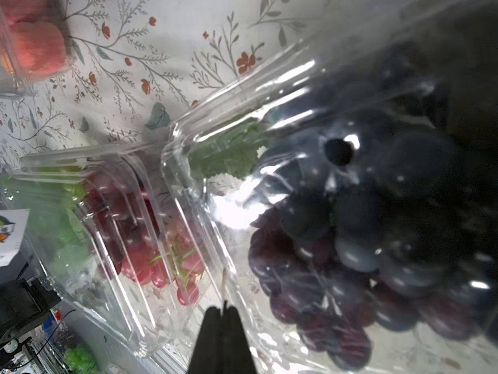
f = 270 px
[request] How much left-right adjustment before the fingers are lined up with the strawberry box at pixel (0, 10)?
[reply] Looks like 0.179 m left.
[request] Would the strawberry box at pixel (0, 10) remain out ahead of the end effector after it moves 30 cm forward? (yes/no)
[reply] no
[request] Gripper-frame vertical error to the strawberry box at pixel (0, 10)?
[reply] Shift 0.099 m up.
